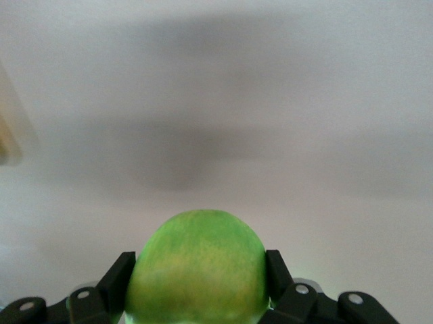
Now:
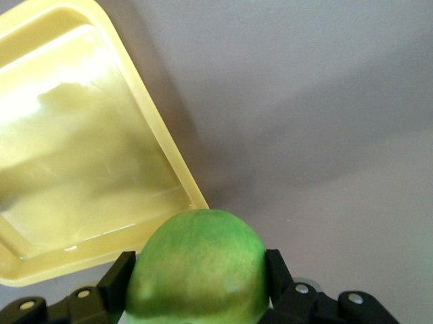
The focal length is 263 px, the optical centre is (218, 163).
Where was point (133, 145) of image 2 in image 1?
out of view
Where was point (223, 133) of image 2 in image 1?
[12, 105]
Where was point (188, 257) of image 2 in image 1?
moved
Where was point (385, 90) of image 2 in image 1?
[127, 122]
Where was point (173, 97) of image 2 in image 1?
out of view
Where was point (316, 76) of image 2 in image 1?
[76, 92]
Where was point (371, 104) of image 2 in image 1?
[118, 128]
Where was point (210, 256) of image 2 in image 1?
moved
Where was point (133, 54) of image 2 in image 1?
out of view
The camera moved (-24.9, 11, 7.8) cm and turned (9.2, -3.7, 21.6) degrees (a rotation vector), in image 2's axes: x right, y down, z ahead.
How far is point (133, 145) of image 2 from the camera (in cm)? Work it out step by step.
Match in image 1: out of view, so can't triangulate
Depth ≈ 28.0 cm
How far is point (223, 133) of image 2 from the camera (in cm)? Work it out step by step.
Match in image 1: (12, 105)
Lens distortion: small
Without the rotation = (12, 105) rotated by (-9.2, 3.7, -21.6) degrees = (39, 221)
Shift in x = 39 − 223 = -184 px
Pixels from centre = 39 − 218 = -179 px
Depth = (focal length × move right − pixels from centre × move ahead) ÷ shift = (263 × (-24.9) − (-179) × 7.8) ÷ (-184) = (-6548.7 − (-1396.2)) ÷ (-184) = -5152.5 ÷ (-184) = 28.0 cm
